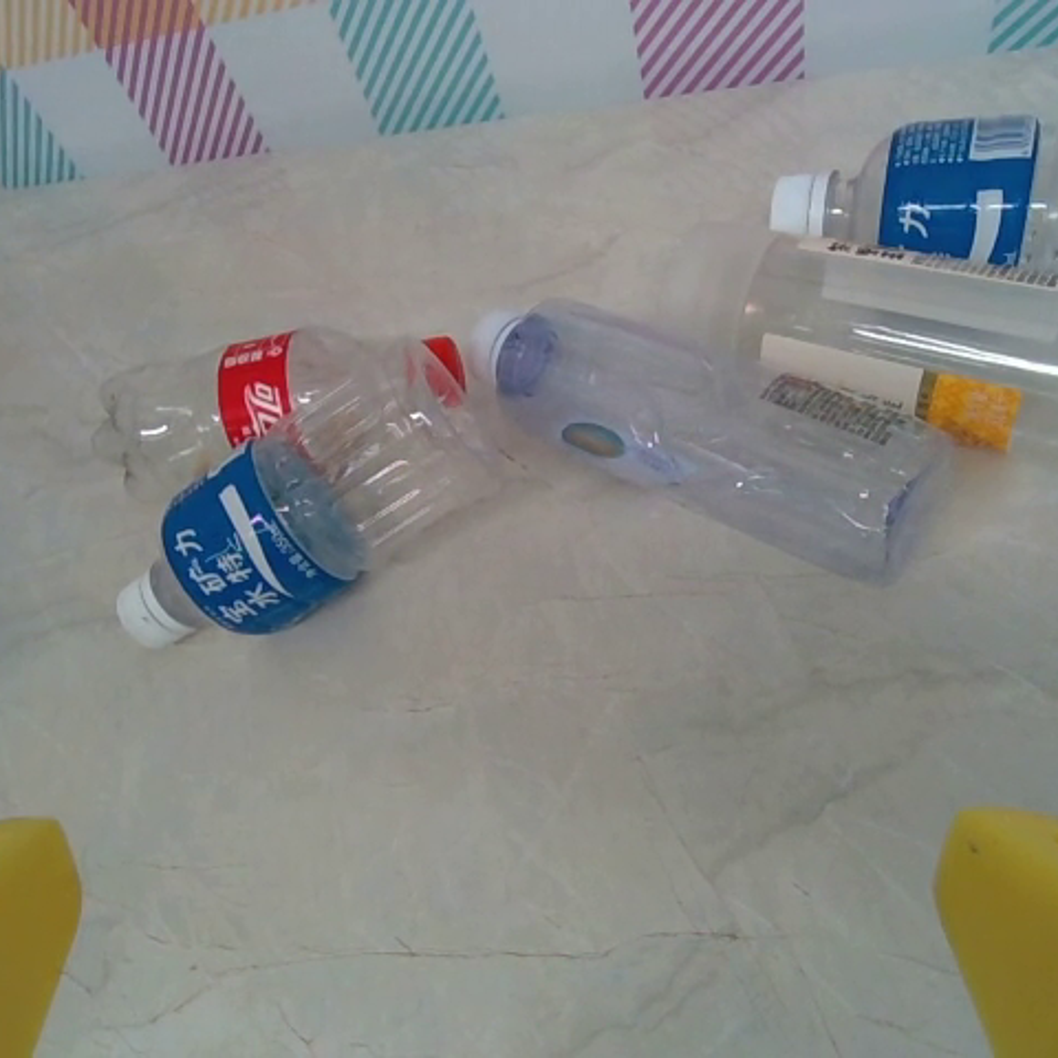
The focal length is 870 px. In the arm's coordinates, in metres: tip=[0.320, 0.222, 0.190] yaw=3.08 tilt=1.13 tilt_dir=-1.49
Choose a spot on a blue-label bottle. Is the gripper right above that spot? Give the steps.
Blue-label bottle: at (272, 549)
Spot straight below the gripper: (687, 1051)
Gap right in the image: about -0.119 m
Gap up in the image: about 0.151 m
Image right, in the arm's axes = (cos(yaw), sin(yaw)) = (cos(3.08), sin(3.08)) = (-0.998, 0.062)
Image up, in the arm's axes = (-sin(yaw), cos(yaw)) = (-0.062, -0.998)
Move = gap right * image right + gap up * image up = -0.119 * (-0.998, 0.062) + 0.151 * (-0.062, -0.998) = (0.109, -0.158) m
Target = tip + move = (0.320, 0.222) + (0.109, -0.158) = (0.429, 0.064) m
Length of the move = sqrt(0.109^2 + (-0.158)^2) = 0.192 m
Lined up (within 0.02 m)? 0.192 >= 0.02, so no
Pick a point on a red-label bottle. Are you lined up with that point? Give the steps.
Red-label bottle: at (278, 384)
Spot straight below the gripper: (687, 1051)
Gap right in the image: about -0.122 m
Gap up in the image: about 0.225 m
Image right, in the arm's axes = (cos(yaw), sin(yaw)) = (cos(3.08), sin(3.08)) = (-0.998, 0.062)
Image up, in the arm's axes = (-sin(yaw), cos(yaw)) = (-0.062, -0.998)
Move = gap right * image right + gap up * image up = -0.122 * (-0.998, 0.062) + 0.225 * (-0.062, -0.998) = (0.108, -0.232) m
Target = tip + move = (0.320, 0.222) + (0.108, -0.232) = (0.428, -0.010) m
Length of the move = sqrt(0.108^2 + (-0.232)^2) = 0.256 m
Lined up (within 0.02 m)? 0.256 >= 0.02, so no
